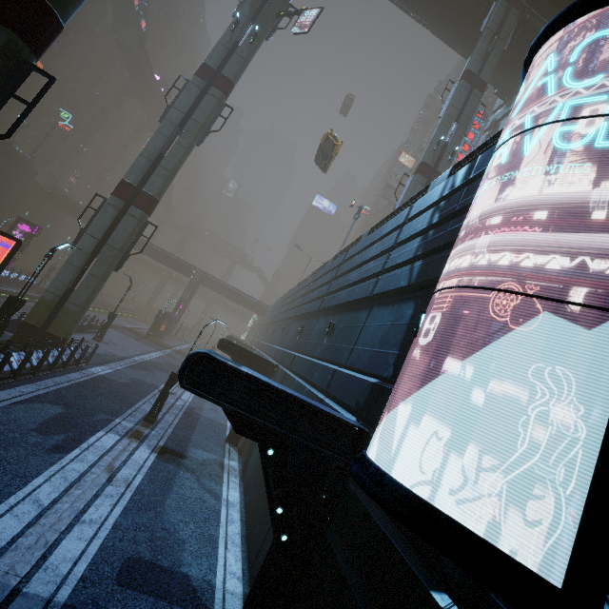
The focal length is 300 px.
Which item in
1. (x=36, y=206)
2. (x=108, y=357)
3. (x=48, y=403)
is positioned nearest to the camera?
(x=48, y=403)

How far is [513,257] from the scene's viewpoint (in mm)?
4637

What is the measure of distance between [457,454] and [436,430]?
1.68 feet

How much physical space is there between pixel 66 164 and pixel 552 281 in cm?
7287

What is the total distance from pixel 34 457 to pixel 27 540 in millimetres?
3059

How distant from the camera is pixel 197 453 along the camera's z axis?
1356 centimetres

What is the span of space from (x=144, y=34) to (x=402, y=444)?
6681cm

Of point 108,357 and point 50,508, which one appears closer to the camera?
point 50,508

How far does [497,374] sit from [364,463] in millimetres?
2300

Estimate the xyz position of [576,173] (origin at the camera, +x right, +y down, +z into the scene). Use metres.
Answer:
(3.85, -1.85, 4.31)

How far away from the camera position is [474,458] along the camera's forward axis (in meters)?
3.56

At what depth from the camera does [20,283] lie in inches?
1244

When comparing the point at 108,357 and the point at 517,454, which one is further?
the point at 108,357

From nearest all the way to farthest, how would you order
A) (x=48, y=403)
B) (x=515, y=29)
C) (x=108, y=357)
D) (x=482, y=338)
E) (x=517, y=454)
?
(x=517, y=454) → (x=482, y=338) → (x=48, y=403) → (x=108, y=357) → (x=515, y=29)

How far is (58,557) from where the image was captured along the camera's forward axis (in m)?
6.04

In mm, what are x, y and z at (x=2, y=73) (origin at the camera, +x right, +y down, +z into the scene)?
(-6848, -5231, 6902)

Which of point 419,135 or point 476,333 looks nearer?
point 476,333

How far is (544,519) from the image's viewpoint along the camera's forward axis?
2666mm

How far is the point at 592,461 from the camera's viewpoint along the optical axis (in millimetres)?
2564

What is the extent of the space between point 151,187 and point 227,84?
27.0ft

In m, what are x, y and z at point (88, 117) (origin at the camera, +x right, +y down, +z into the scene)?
(-44.84, -38.90, 63.34)

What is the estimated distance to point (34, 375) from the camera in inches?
510

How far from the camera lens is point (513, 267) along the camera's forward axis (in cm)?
475
